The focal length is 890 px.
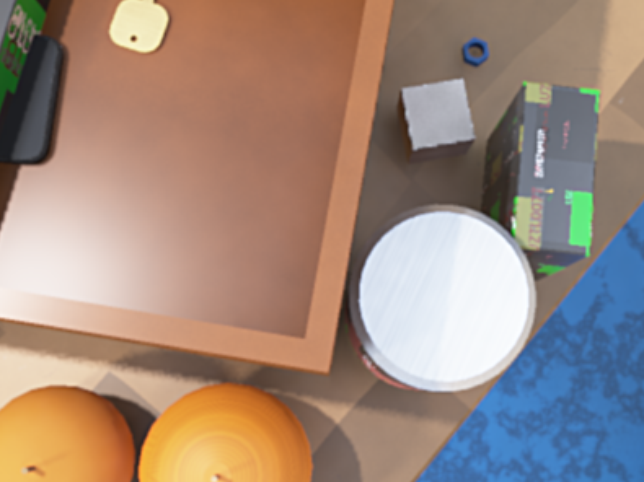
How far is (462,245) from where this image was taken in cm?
34.7

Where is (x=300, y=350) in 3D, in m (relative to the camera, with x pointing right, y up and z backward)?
(-0.007, -0.035, -0.281)

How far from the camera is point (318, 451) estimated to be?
1.451 ft

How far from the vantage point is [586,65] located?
0.47m

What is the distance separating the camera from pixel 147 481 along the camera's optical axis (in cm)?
38.5

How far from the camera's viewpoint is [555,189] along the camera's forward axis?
365mm

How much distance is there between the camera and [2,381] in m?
0.45

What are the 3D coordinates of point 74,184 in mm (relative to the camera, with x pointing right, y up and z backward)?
(-126, 29, -462)

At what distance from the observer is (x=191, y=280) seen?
0.45 metres

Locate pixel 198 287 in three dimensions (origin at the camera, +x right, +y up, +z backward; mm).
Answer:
(-62, -23, -453)

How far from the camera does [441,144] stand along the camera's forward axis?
43.4cm

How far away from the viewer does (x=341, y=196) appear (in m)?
0.29
